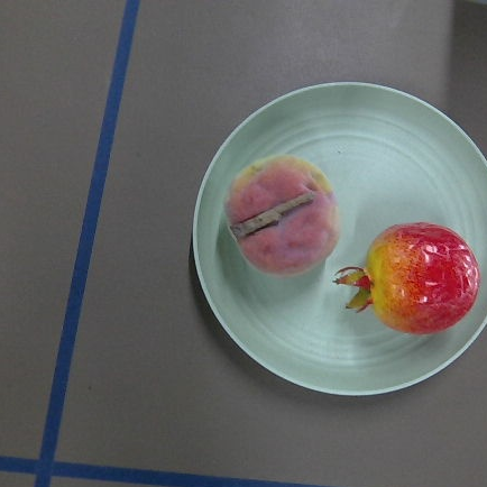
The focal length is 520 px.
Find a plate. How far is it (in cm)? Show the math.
Location: (398, 163)
Edge pixels: (351, 82), (351, 394)
Span in the image = 394 − 82 = 312 px
True span ≈ 22.7 cm
Distance from the camera = focal length × true span / span in the image = 520 × 22.7 / 312 = 37.8 cm
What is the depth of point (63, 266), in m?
0.37
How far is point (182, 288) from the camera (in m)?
0.38
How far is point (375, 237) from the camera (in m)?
0.40
